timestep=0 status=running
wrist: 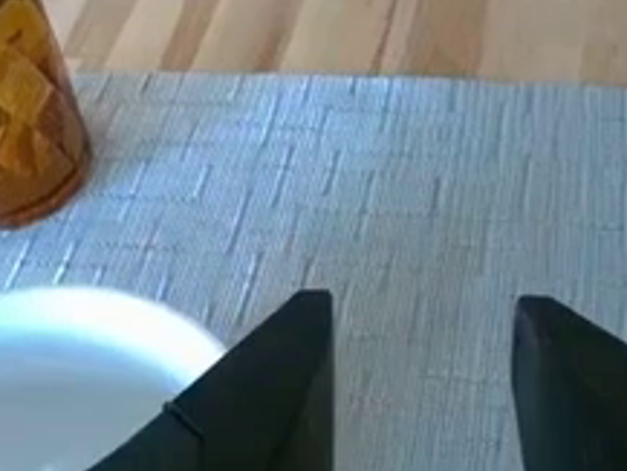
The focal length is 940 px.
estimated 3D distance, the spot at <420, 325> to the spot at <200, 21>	212 mm.
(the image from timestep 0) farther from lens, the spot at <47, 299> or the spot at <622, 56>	The spot at <622, 56>.
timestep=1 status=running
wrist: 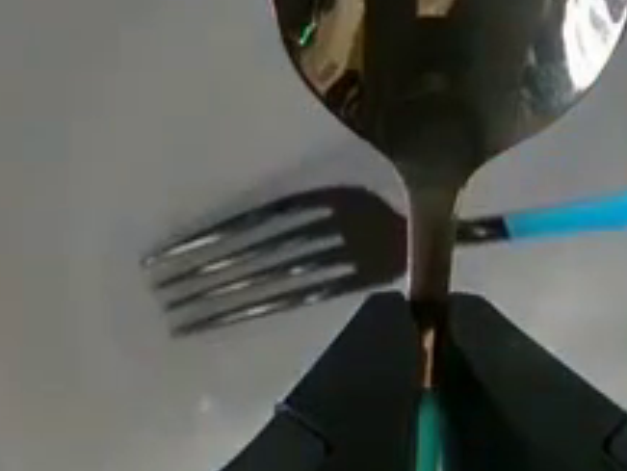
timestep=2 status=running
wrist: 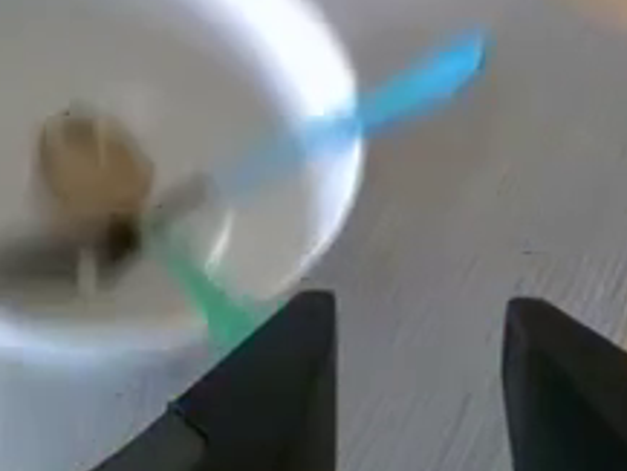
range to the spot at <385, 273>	356 mm.
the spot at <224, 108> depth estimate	337 mm.
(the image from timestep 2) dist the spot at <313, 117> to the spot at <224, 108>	44 mm.
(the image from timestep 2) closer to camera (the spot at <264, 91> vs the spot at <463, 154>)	The spot at <264, 91>.
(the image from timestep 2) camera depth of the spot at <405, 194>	377 mm.
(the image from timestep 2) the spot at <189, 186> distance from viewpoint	348 mm.
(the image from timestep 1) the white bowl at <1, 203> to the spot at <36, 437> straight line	52 mm.
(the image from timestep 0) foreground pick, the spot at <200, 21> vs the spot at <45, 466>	The spot at <45, 466>.
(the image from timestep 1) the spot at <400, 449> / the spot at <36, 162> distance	133 mm.
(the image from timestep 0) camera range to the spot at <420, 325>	344 mm.
